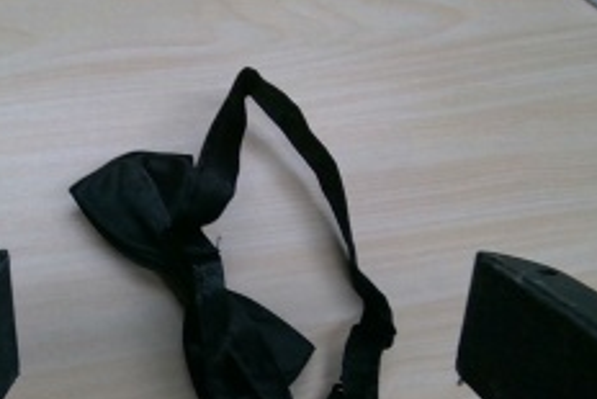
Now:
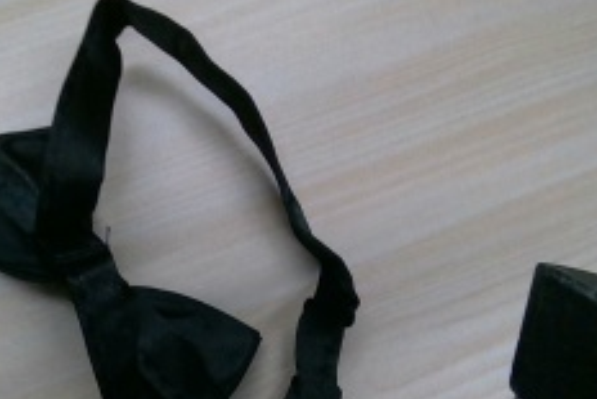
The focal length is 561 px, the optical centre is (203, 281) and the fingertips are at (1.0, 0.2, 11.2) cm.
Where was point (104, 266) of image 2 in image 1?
[217, 263]
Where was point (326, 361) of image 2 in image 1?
[370, 369]
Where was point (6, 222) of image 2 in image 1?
[135, 218]
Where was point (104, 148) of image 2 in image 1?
[235, 175]
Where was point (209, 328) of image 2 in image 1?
[277, 332]
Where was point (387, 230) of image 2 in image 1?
[416, 287]
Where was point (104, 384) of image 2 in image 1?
[193, 358]
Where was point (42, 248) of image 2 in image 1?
[171, 240]
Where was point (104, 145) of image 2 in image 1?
[235, 173]
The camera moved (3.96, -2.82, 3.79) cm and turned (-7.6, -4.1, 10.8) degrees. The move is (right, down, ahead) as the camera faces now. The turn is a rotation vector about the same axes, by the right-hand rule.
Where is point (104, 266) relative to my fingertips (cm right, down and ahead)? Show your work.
Same point in image 1: (217, 263)
Lens distortion: small
Corrected for the turn = (217, 263) rotated by (7.6, 4.1, -10.8) degrees = (247, 182)
Parallax in x = 247 - 104 = 143 px
Pixels from centre = 247 - 203 = 44 px
Depth = (focal length * move right - pixels from centre * move ahead) / parallax = (561 * 3.96 - 44 * 3.79) / 143 = (2221.56 - 166.76) / 143 = 2054.8 / 143 = 14.4 cm
Right of the camera = (x - centre x) * depth / focal length = (104 - 203) * 14.4 / 561 = -2.5 cm
Down from the camera = (y - centre y) * depth / focal length = (266 - 281) * 14.4 / 561 = -0.4 cm
From the fingertips = (right, down, depth) - fingertips = (-2.5, -0.4, 14.4) - (1.0, 0.2, 11.2) = (-3.5, -0.6, 3.2) cm
If I closed now, would that point be between the fingertips? no
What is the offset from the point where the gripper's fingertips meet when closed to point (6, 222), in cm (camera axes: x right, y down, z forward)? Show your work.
Same point in image 1: (135, 218)
Lens distortion: small
Corrected for the turn = (135, 218) rotated by (7.6, 4.1, -10.8) degrees = (156, 153)
Parallax in x = 156 - 6 = 150 px
Pixels from centre = 156 - 203 = -47 px
Depth = (focal length * move right - pixels from centre * move ahead) / parallax = (561 * 3.96 - (-47) * 3.79) / 150 = (2221.56 - (-178.13)) / 150 = 2399.69 / 150 = 16.0 cm
Right of the camera = (x - centre x) * depth / focal length = (6 - 203) * 16.0 / 561 = -5.6 cm
Down from the camera = (y - centre y) * depth / focal length = (222 - 281) * 16.0 / 561 = -1.7 cm
From the fingertips = (right, down, depth) - fingertips = (-5.6, -1.7, 16.0) - (1.0, 0.2, 11.2) = (-6.6, -1.9, 4.8) cm
If I closed now, would that point be between the fingertips? no
